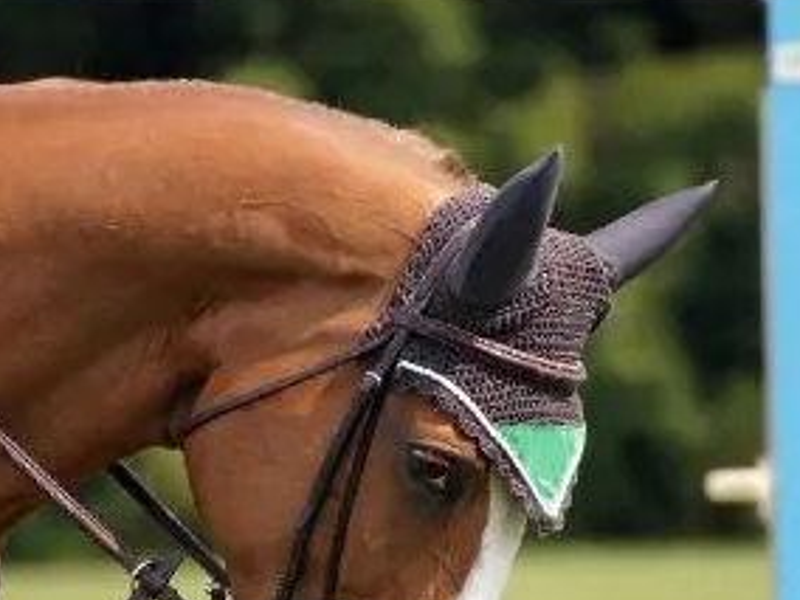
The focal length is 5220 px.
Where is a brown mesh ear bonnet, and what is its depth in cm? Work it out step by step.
Position in the image: (500, 390)
Opposite edges: (474, 187), (550, 530)
Size in pixels = √((550 - 474)² + (530 - 187)²) = 351 px
Real size ≈ 30.0 cm
Depth = focal length × real size / size in pixels = 5220 × 30.0 / 351 = 446.2 cm
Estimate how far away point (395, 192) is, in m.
4.48
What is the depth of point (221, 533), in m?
4.59
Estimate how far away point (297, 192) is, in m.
4.46
